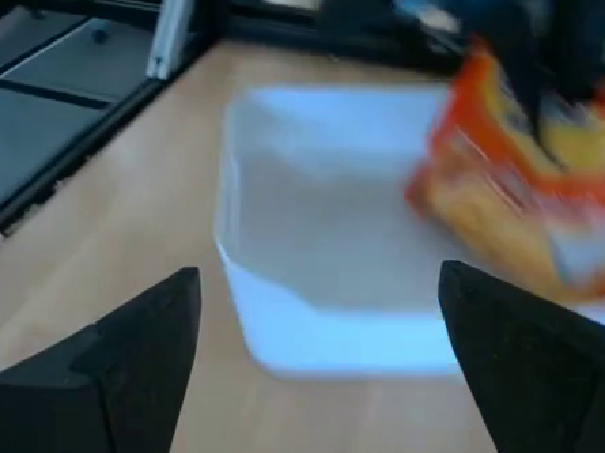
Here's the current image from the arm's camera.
Query: Gripper aimed at the white tray at pixel [314, 237], within 0.03 metres?
Result: No
Query: Does the orange Maruchan packet at pixel [539, 176] lie on the left-hand or right-hand side of the gripper?
Result: Right
Query: How far should the end effector advance along its axis to be level with the orange Maruchan packet at pixel [539, 176]?
Result: Around 0.116 metres
Query: How much reach is still needed along the approach axis to get level with the white tray at pixel [314, 237]?
Result: Around 0.162 metres
